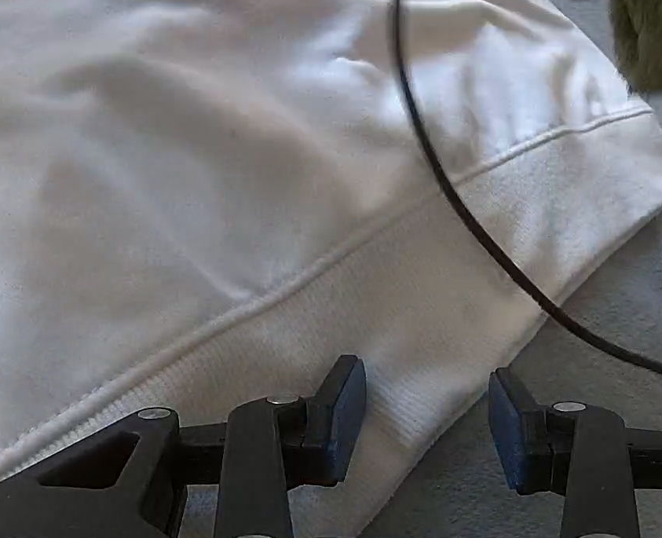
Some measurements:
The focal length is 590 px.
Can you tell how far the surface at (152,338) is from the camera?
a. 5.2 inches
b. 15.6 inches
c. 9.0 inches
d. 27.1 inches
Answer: a
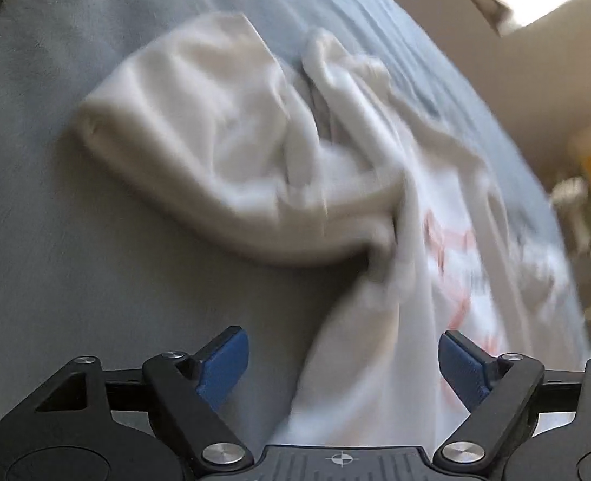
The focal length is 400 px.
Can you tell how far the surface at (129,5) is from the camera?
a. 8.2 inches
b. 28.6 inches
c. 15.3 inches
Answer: a
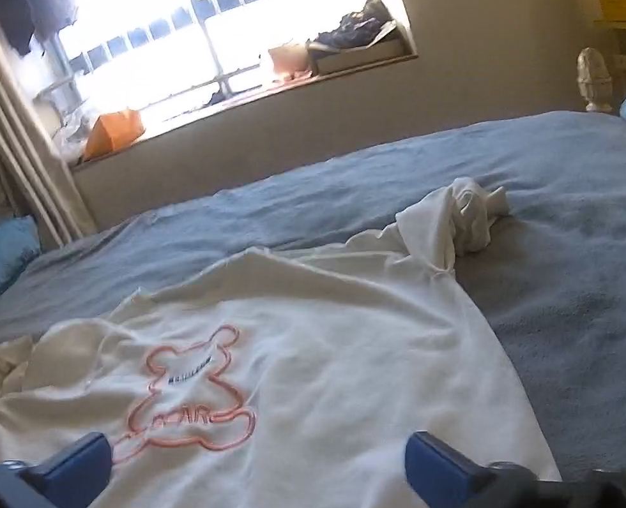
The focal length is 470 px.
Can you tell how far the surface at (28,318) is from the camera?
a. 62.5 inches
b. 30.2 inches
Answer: b
